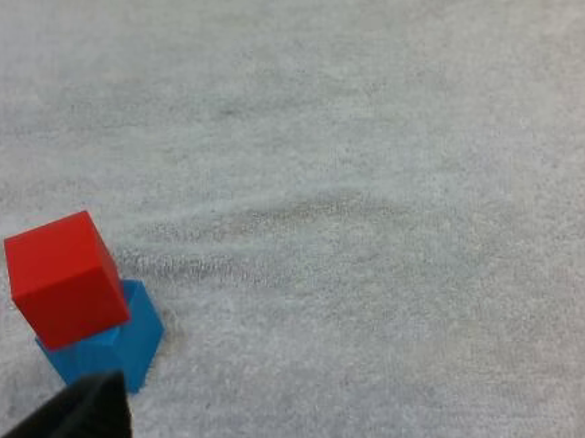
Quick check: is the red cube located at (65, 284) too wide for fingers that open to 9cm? no
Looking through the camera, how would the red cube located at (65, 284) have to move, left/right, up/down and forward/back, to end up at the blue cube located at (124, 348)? right 1.7cm, down 3.1cm, forward 3.2cm
